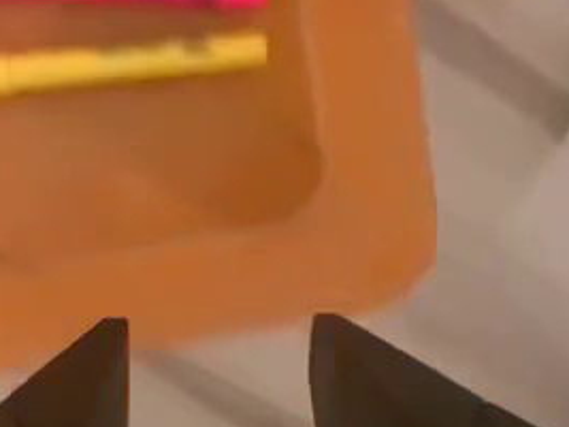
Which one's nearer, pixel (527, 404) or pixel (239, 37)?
Pixel (239, 37).
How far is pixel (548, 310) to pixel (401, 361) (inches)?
Approx. 6.8 inches.
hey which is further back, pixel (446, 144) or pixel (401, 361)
Pixel (446, 144).
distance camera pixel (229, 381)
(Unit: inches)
Approx. 9.2 inches.
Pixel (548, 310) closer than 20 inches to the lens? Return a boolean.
True
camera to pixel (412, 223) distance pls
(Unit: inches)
Approx. 9.2 inches.
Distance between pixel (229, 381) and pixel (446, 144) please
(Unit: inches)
Approx. 4.1 inches.
